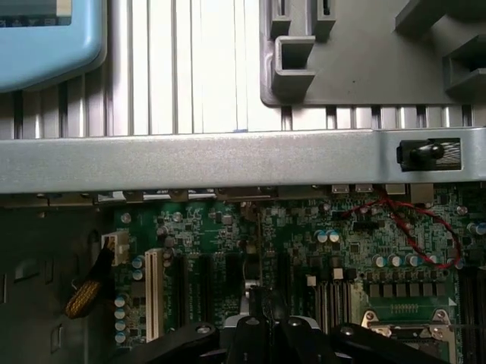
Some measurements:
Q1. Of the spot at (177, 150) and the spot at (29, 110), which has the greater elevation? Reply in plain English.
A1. The spot at (177, 150) is higher.

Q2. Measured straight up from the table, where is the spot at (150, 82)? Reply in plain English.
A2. It's 0.0 cm up.

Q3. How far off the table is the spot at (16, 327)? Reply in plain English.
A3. It's 11.0 cm up.

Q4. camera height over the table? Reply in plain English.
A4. The camera is at 26.0 cm.

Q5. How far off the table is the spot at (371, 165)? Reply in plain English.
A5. It's 17.0 cm up.

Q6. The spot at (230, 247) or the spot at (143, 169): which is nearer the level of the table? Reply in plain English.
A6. It's the spot at (230, 247).

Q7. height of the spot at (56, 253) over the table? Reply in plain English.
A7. It's 7.9 cm up.

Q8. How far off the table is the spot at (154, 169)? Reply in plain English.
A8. Its height is 17.0 cm.

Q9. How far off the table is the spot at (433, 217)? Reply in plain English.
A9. It's 2.2 cm up.

